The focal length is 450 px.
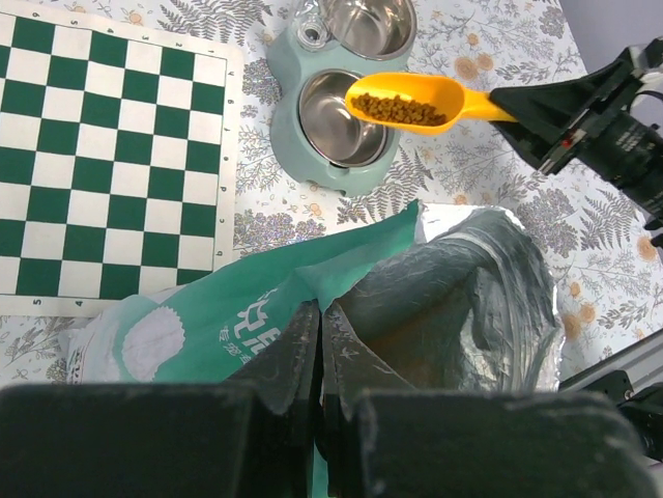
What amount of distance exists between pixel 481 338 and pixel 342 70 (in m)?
0.413

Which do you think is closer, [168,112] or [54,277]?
[54,277]

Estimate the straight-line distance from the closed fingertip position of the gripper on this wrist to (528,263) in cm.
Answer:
11.0

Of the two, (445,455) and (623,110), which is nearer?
(445,455)

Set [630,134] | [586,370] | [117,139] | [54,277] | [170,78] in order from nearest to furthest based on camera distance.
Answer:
[630,134], [54,277], [117,139], [170,78], [586,370]

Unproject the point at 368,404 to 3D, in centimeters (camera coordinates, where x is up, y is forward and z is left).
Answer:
(-1.2, 3.5, -0.3)

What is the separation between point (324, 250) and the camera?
0.549ft

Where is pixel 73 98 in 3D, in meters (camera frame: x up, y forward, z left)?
(0.162, 0.474, 0.278)

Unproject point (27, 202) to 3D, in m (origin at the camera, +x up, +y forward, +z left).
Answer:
(0.046, 0.440, 0.306)

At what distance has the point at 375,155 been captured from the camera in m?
0.539

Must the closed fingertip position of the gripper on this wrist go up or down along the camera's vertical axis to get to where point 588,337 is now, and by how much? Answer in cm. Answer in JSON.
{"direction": "down", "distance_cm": 10.9}

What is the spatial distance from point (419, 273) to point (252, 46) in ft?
1.493

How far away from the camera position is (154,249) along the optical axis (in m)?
0.472

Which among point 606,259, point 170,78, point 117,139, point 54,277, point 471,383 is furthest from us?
point 606,259

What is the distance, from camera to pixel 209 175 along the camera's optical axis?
0.505m

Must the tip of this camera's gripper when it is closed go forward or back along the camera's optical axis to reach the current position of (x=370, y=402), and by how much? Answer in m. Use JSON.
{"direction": "back", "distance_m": 0.115}

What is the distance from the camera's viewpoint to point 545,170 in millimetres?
458

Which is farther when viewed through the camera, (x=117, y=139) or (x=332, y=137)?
(x=332, y=137)

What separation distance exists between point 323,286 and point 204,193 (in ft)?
1.277

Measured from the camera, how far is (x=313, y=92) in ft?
1.712

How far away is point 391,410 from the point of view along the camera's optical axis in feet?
0.107

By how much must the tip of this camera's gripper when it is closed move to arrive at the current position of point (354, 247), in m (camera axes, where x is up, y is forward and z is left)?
(0.021, 0.011, -0.012)

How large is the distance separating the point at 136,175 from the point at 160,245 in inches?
3.17

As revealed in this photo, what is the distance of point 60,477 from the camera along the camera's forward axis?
1.15 inches

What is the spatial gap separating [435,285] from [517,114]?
29.0cm

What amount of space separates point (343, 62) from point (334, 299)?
458 mm

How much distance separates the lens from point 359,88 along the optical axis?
0.468 m
